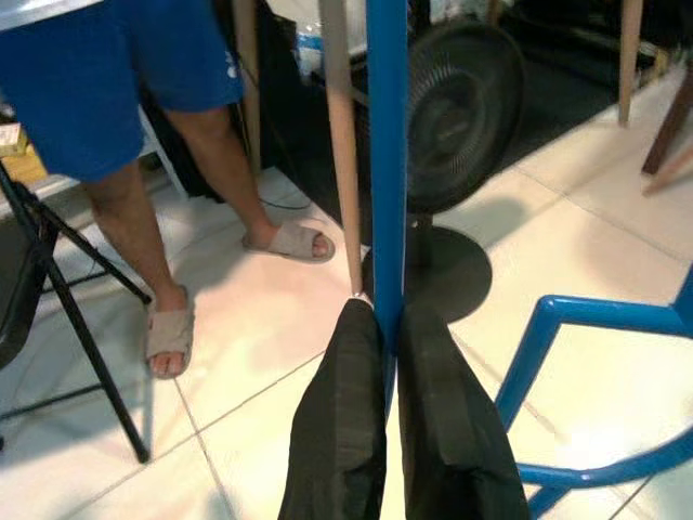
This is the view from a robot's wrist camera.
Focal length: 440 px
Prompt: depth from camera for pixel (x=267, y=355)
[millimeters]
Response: 974 mm

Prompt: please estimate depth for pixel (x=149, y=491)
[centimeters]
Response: 81.4 cm

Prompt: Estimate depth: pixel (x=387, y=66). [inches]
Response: 2.9 in

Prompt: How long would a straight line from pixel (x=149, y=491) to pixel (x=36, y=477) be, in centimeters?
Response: 25.7 cm

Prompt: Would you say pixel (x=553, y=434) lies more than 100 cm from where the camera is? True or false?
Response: false

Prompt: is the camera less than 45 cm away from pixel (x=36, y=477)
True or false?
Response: false

